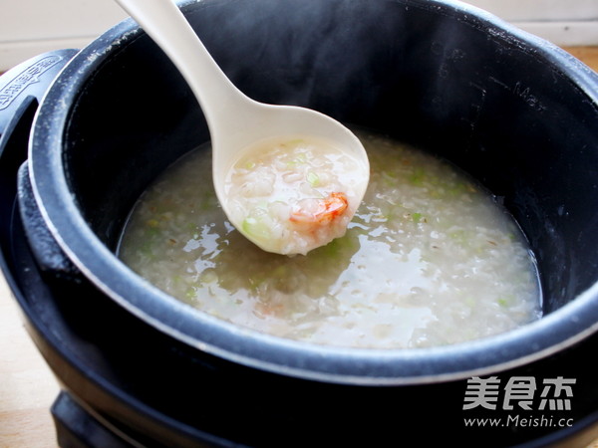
Q: What's the distance from my viewpoint to the pink shrimp (cm)? No need to be exact. Return JSON.
A: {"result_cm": 46}
Q: What's the distance from my viewpoint to the creamy broth (cm)? No need to be exact. Return JSON.
A: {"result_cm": 47}
Q: Check whether the distance from the camera to the spot at (172, 199) is below 100 centimetres. Return JSON.
A: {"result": true}
Q: is the spot at (584, 185) closer than 81 centimetres to the camera
Return JSON.
A: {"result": true}
Q: need distance the creamy broth seen at (355, 277) to the pink shrimp seen at (322, 210)
(in cm) No need to be exact. Return JSON.
A: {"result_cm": 4}
Q: Does the gap between the lens and the spot at (386, 0) exceed 100 centimetres? Return JSON.
A: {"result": false}
Q: How far away from the viewer does the spot at (122, 231) sit (cm)? No need to be exact. Return JSON.
A: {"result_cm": 51}
